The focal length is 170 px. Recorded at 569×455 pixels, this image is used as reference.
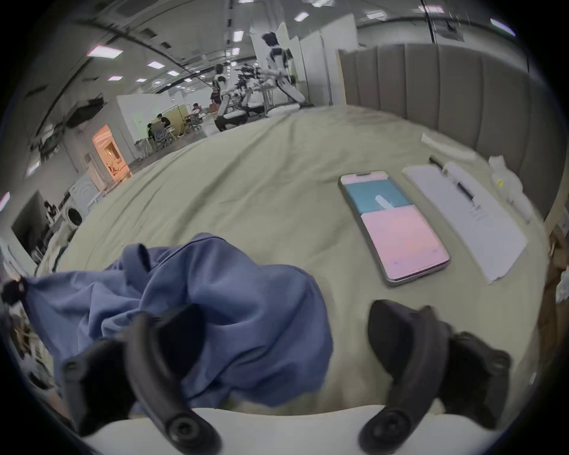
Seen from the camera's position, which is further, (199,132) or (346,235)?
(199,132)

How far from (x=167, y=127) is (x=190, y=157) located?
305.43 inches

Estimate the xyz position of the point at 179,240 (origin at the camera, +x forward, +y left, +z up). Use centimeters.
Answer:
(20.0, 14.1, -1.7)

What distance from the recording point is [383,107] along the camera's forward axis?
54.9 centimetres

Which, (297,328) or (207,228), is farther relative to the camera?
(207,228)

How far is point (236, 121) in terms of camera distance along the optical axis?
3088 mm

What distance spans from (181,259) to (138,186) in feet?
2.137

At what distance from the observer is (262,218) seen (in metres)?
0.200

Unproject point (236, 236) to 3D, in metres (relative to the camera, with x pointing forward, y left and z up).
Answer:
(0.187, 0.055, -0.010)

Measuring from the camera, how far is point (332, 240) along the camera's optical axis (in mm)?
159

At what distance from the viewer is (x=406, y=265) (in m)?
0.119

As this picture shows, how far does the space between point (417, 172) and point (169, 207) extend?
443 mm

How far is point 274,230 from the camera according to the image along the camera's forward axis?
183 millimetres

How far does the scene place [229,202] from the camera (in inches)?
9.37

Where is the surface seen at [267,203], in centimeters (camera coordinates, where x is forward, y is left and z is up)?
(21.9, 2.2, 3.1)

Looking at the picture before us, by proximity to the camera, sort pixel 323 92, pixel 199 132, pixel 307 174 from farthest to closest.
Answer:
pixel 199 132
pixel 323 92
pixel 307 174

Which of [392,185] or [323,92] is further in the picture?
[323,92]

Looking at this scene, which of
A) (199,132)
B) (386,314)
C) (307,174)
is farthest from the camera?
(199,132)

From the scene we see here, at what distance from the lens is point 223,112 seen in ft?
9.857

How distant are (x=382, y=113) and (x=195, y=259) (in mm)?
818

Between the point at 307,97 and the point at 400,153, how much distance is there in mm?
4347

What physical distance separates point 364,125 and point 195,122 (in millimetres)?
7684

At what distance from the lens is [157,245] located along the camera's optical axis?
0.202m
